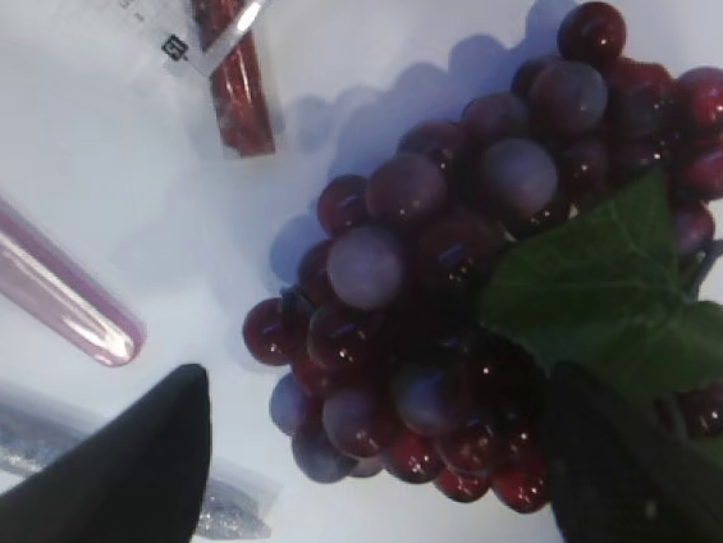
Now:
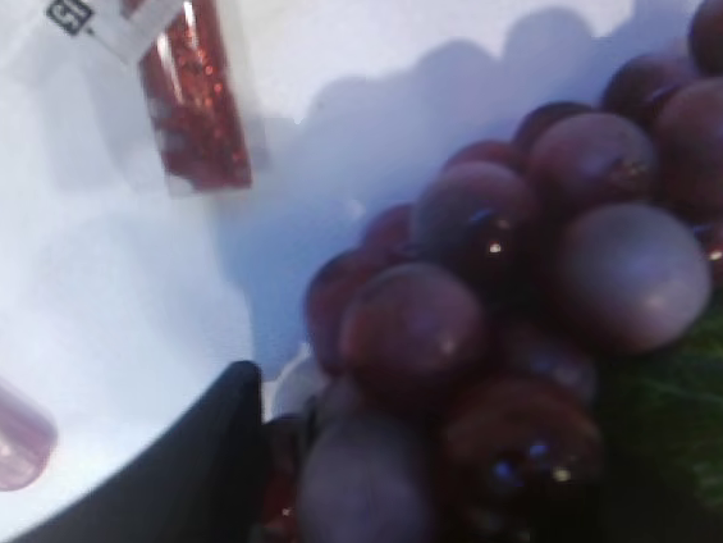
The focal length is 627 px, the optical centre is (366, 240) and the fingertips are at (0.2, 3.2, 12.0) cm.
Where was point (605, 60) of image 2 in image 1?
[513, 64]
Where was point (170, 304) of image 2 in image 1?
[224, 233]
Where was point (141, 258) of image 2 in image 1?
[206, 202]
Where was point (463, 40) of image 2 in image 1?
[421, 60]
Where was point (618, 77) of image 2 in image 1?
[518, 72]
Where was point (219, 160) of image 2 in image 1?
[255, 136]
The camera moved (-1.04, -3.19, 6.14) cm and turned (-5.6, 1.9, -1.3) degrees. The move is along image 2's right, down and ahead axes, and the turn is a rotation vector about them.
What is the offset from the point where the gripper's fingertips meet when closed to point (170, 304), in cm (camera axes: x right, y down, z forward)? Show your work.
In image 1: (224, 233)
Lens distortion: small
Without the rotation = (224, 233) rotated by (5.6, -1.9, 1.3) degrees = (202, 168)
Shift in y = 168 - 304 = -136 px
Pixels from centre = 168 - 240 = -72 px
Depth = (focal length * move down - pixels from centre * move ahead) / shift = (627 * (-3.19) - (-72) * 6.14) / (-136) = (-2000.13 - (-442.08)) / (-136) = -1558.05 / (-136) = 11.5 cm
Right of the camera = (x - centre x) * depth / focal length = (170 - 366) * 11.5 / 627 = -3.6 cm
Down from the camera = (y - centre y) * depth / focal length = (304 - 240) * 11.5 / 627 = 1.2 cm
From the fingertips = (right, down, depth) - fingertips = (-3.6, 1.2, 11.5) - (0.2, 3.2, 12.0) = (-3.8, -2.0, -0.5) cm
Between the fingers? no
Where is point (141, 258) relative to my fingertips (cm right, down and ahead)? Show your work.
In image 1: (206, 202)
Lens distortion: small
Without the rotation = (206, 202) rotated by (5.6, -1.9, 1.3) degrees = (183, 135)
Shift in y = 135 - 258 = -123 px
Pixels from centre = 135 - 240 = -105 px
Depth = (focal length * move down - pixels from centre * move ahead) / shift = (627 * (-3.19) - (-105) * 6.14) / (-123) = (-2000.13 - (-644.7)) / (-123) = -1355.43 / (-123) = 11.0 cm
Right of the camera = (x - centre x) * depth / focal length = (141 - 366) * 11.0 / 627 = -3.9 cm
Down from the camera = (y - centre y) * depth / focal length = (258 - 240) * 11.0 / 627 = 0.3 cm
From the fingertips = (right, down, depth) - fingertips = (-3.9, 0.3, 11.0) - (0.2, 3.2, 12.0) = (-4.1, -2.9, -1.0) cm
Between the fingers? no
